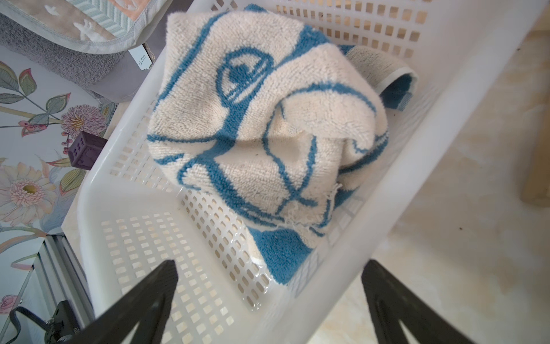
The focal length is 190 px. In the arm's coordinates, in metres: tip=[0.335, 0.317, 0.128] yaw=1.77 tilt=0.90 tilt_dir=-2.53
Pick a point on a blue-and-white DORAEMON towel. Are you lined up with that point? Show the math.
Blue-and-white DORAEMON towel: pixel (268, 127)
Going straight down, the gripper lands at: (307, 262)
Offset right in the image ≈ -0.002 m
Offset up in the image ≈ 0.079 m
Image right, in the arm's axes = (cos(yaw), sin(yaw)) = (cos(1.77), sin(1.77)) = (-0.198, 0.980)
Image up, in the arm's axes = (-sin(yaw), cos(yaw)) = (-0.980, -0.198)
Move = offset right * image right + offset up * image up = -0.002 * (-0.198, 0.980) + 0.079 * (-0.980, -0.198) = (-0.077, -0.018) m
Target = tip + move = (0.335, 0.317) + (-0.077, -0.018) = (0.258, 0.299) m
Distance to move = sqrt((-0.077)^2 + (-0.018)^2) = 0.079 m
Lined up (within 0.02 m)? 0.079 >= 0.02, so no
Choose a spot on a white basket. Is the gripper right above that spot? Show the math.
White basket: pixel (146, 221)
Going straight down, the gripper lands at: (307, 262)
Offset right in the image ≈ -0.217 m
Offset up in the image ≈ 0.035 m
Image right, in the arm's axes = (cos(yaw), sin(yaw)) = (cos(1.77), sin(1.77)) = (-0.198, 0.980)
Image up, in the arm's axes = (-sin(yaw), cos(yaw)) = (-0.980, -0.198)
Move = offset right * image right + offset up * image up = -0.217 * (-0.198, 0.980) + 0.035 * (-0.980, -0.198) = (0.009, -0.220) m
Target = tip + move = (0.335, 0.317) + (0.009, -0.220) = (0.344, 0.097) m
Distance to move = sqrt(0.009^2 + (-0.220)^2) = 0.220 m
Lined up (within 0.02 m)? 0.220 >= 0.02, so no
